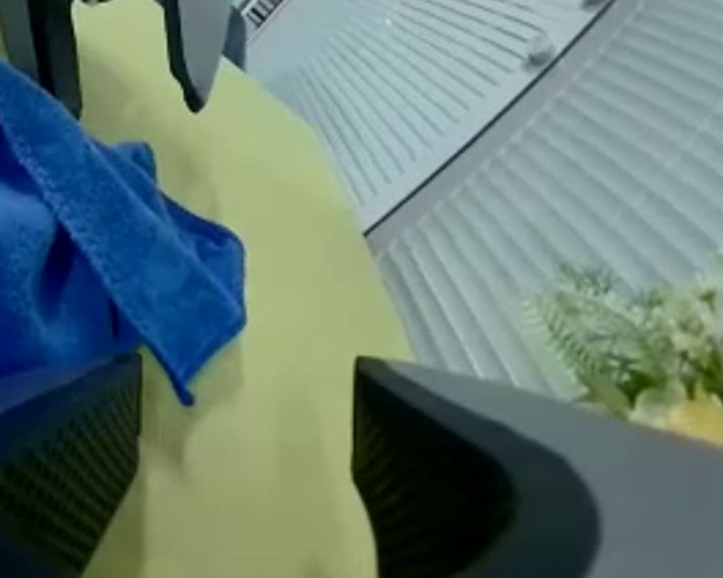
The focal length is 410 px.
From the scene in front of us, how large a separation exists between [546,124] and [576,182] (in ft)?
0.236

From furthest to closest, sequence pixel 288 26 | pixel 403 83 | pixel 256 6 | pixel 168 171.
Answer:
pixel 256 6 > pixel 288 26 > pixel 403 83 > pixel 168 171

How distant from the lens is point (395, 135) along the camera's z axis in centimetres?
49.0

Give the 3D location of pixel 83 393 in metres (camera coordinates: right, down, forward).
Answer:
(-0.052, 0.024, 0.072)

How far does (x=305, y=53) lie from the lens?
2.606ft

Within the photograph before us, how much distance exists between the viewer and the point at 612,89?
0.333m

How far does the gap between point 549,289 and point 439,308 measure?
0.091 metres

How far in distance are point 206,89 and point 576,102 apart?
0.342 m

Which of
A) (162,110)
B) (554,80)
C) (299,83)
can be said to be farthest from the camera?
(299,83)

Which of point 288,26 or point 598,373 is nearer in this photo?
point 598,373

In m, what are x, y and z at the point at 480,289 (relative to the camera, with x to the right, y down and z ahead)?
(0.096, 0.002, 0.356)

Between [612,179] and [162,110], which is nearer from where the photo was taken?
[162,110]

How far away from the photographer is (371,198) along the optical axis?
46.8cm

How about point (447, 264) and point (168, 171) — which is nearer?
point (168, 171)

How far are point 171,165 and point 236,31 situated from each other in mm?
912

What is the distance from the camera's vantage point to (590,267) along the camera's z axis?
0.992ft

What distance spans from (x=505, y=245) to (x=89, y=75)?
1.082 feet

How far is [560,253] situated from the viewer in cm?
32.2

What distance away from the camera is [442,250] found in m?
0.396

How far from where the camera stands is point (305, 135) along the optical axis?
1.451 feet

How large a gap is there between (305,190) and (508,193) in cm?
18.1

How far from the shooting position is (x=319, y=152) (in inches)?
17.47

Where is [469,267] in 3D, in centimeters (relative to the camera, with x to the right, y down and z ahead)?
(9.2, -1.7, 37.0)
